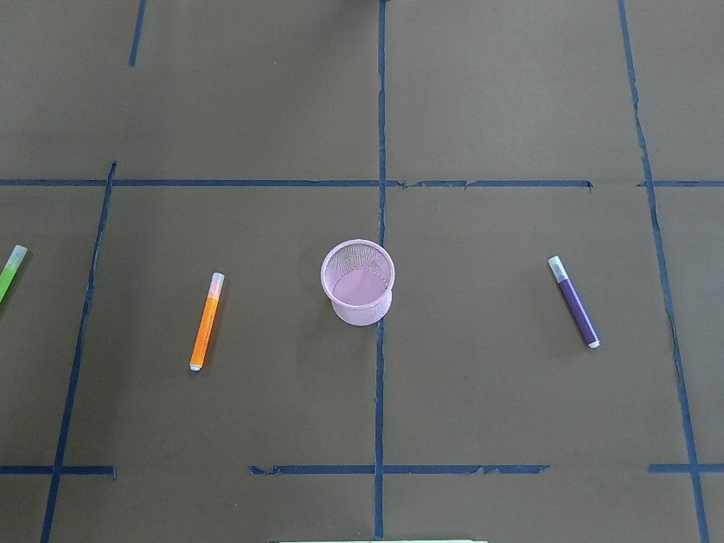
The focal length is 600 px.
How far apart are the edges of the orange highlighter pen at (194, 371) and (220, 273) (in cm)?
13.6
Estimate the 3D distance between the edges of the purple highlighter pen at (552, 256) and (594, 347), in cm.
13.6
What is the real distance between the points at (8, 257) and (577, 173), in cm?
82.5
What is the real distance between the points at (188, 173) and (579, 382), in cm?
63.1
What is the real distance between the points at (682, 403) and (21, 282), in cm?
90.4
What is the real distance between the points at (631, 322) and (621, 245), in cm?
11.3
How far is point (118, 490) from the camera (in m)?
0.742
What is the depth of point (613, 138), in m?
0.931
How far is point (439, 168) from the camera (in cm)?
90.6
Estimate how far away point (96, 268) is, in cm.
85.1
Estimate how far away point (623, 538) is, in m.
0.731
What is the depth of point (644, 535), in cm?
73.4
